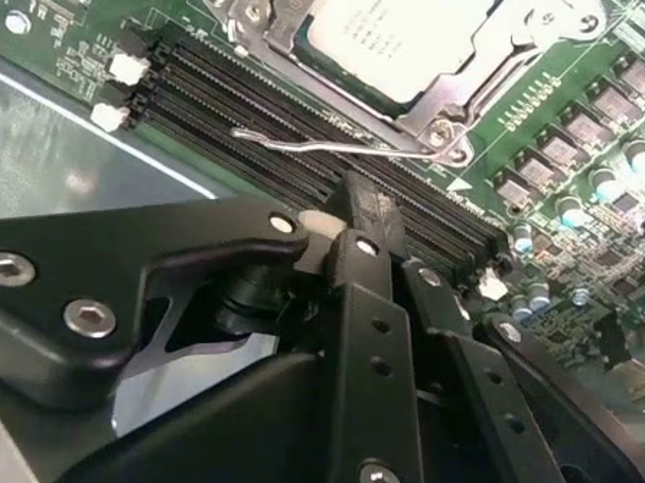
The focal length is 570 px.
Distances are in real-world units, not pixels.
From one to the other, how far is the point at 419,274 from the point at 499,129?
3.39 inches

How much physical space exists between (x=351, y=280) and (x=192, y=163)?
12.6 cm

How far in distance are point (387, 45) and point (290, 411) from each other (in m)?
0.12

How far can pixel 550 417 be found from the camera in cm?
10.5

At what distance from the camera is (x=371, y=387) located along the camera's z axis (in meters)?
0.08

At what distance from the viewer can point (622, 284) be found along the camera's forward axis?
22.6cm

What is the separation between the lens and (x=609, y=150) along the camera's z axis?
0.19 metres

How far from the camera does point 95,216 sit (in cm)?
8.9

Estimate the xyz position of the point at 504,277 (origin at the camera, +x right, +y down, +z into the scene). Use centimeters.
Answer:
(6.6, 1.3, 20.8)

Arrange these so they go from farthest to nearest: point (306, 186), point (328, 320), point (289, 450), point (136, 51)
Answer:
point (306, 186) → point (136, 51) → point (328, 320) → point (289, 450)

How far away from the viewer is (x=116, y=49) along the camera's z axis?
0.568 ft

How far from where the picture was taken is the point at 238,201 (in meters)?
0.11

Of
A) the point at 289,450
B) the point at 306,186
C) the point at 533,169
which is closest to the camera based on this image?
the point at 289,450

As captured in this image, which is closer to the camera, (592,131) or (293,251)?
(293,251)

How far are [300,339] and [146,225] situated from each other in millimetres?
35

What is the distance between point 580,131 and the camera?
17.9cm

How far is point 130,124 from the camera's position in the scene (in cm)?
19.2

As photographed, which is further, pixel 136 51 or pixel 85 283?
pixel 136 51

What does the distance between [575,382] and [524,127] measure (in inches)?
4.01

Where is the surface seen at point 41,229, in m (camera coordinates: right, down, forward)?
(-0.040, -0.002, 0.081)

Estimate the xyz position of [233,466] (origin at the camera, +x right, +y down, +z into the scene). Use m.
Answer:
(-0.010, 0.026, 0.067)

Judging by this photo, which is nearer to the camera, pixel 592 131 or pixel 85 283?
pixel 85 283
